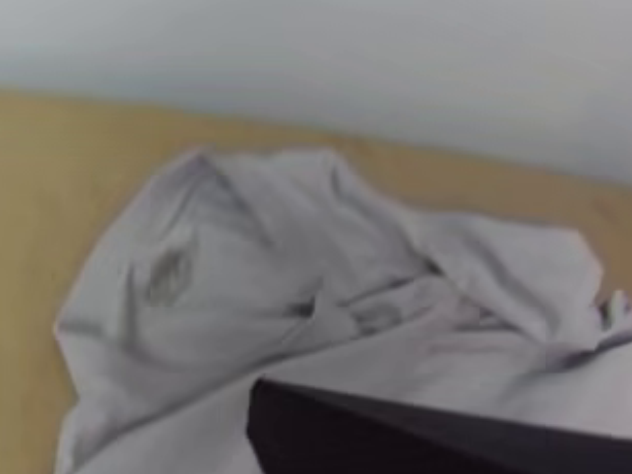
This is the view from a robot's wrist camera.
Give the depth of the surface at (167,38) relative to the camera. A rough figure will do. The camera is 47 centimetres from the surface at (167,38).
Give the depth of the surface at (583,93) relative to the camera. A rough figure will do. The camera is 68 centimetres from the surface at (583,93).
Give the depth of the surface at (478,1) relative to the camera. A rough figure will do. The camera is 54 centimetres from the surface at (478,1).
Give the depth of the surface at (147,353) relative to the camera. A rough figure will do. The camera is 35 centimetres from the surface at (147,353).
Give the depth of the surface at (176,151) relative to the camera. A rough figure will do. The camera is 46 centimetres from the surface at (176,151).
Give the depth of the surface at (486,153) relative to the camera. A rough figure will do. The camera is 69 centimetres from the surface at (486,153).
